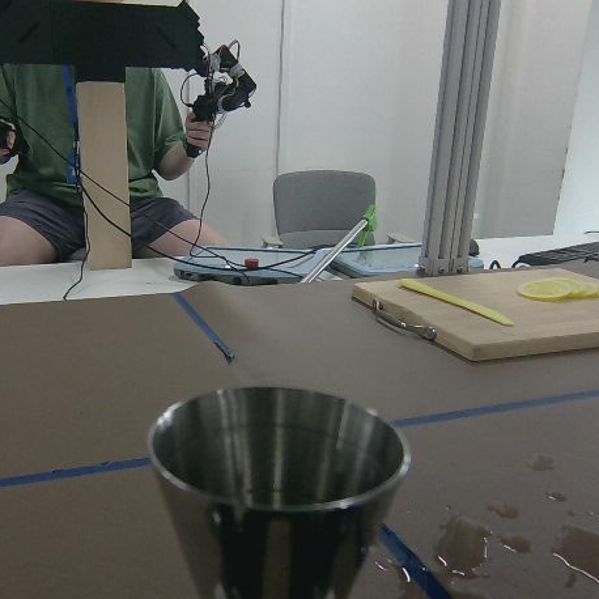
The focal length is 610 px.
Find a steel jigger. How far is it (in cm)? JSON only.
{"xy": [263, 543], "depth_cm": 16.2}
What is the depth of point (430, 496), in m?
0.362
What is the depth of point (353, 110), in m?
2.827
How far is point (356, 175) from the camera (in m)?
2.497
